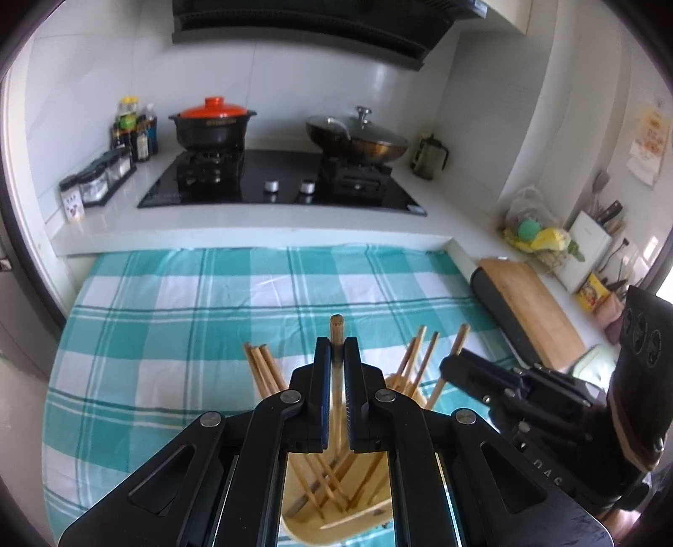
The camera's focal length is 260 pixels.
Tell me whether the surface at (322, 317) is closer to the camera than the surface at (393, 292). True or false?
True.
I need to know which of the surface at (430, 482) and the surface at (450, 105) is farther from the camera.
Of the surface at (430, 482) and the surface at (450, 105), the one farther from the camera is the surface at (450, 105).
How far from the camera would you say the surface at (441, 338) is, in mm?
By my estimate, the surface at (441, 338) is 439 mm from the camera.
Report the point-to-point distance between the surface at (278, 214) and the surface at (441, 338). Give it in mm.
Straight-line distance, the surface at (278, 214) to the surface at (441, 338): 409 mm.
